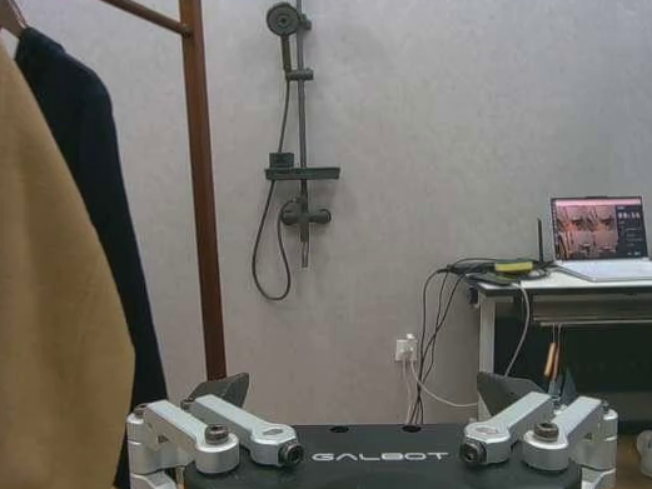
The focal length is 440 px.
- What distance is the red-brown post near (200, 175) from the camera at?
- The camera sees the red-brown post near (200, 175) at a depth of 94.9cm.
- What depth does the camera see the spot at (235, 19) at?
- The spot at (235, 19) is at a depth of 154.3cm.
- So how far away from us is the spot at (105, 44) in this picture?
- From the viewpoint of this photo, the spot at (105, 44) is 155.8cm away.
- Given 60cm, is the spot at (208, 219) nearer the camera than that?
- no
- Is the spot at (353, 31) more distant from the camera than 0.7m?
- yes
